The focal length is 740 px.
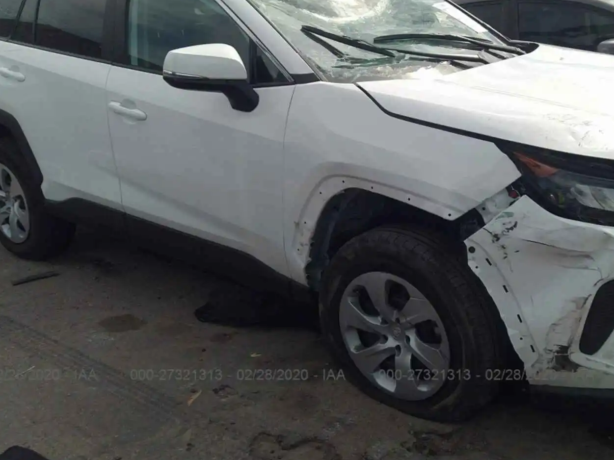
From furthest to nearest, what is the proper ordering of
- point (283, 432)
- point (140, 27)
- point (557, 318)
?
point (140, 27) → point (283, 432) → point (557, 318)

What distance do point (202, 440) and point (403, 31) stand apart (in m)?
1.98

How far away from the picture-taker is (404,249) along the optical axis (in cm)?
262

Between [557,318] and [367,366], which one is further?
[367,366]

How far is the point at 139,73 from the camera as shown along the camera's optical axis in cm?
352

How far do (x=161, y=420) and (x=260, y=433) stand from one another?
42 centimetres

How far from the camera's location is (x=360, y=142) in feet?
8.67

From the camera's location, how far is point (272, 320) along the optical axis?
12.4 feet

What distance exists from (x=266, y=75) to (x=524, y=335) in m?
1.45

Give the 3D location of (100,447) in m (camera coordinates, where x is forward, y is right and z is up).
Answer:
(2.88, -0.77, -0.81)

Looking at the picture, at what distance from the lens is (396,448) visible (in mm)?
2712

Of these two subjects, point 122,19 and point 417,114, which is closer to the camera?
point 417,114

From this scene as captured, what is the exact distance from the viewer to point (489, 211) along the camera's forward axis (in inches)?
93.3

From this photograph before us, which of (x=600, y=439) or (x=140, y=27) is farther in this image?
(x=140, y=27)

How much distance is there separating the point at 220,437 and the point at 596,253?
5.11ft

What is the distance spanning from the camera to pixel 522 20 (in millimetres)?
5736

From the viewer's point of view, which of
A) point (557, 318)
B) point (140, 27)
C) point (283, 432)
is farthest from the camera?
point (140, 27)

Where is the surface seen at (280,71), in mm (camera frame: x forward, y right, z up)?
(2946, -105, 634)

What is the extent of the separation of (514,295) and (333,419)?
94cm

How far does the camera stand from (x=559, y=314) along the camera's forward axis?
2299mm

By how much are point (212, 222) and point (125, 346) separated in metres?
0.82

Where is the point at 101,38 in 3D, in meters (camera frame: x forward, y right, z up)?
(3.75, -1.02, 0.96)

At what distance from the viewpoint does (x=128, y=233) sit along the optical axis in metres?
3.85
